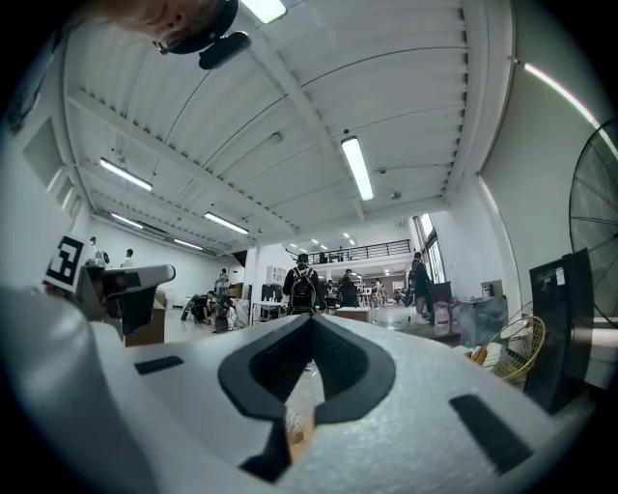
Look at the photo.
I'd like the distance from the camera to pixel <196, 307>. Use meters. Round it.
That's 3.2 m.

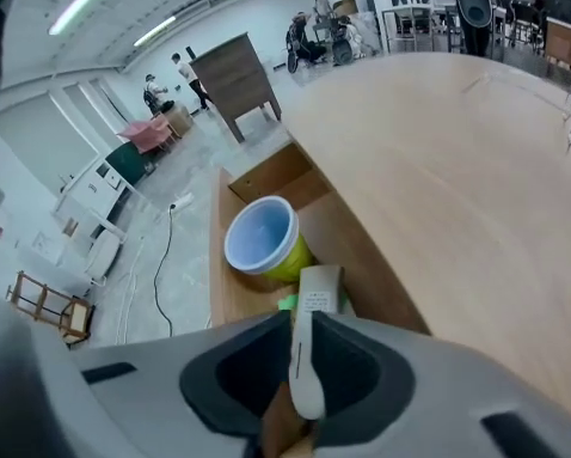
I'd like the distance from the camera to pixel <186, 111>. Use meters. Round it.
That's 3.5 m.

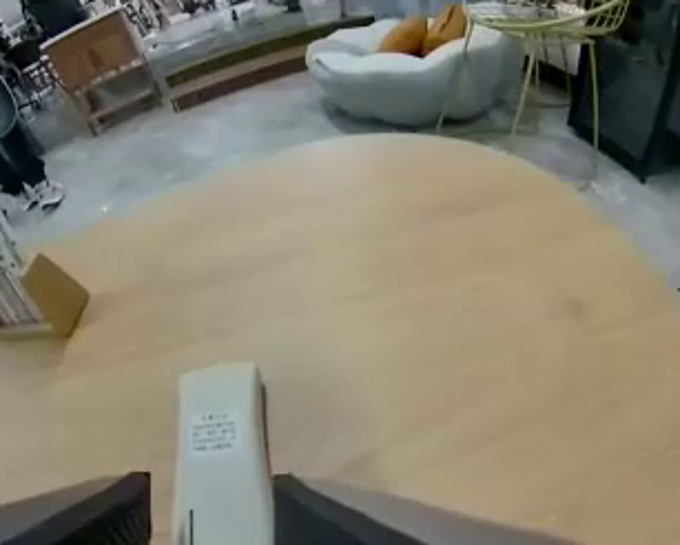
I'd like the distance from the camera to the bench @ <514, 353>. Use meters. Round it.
That's 0.2 m.

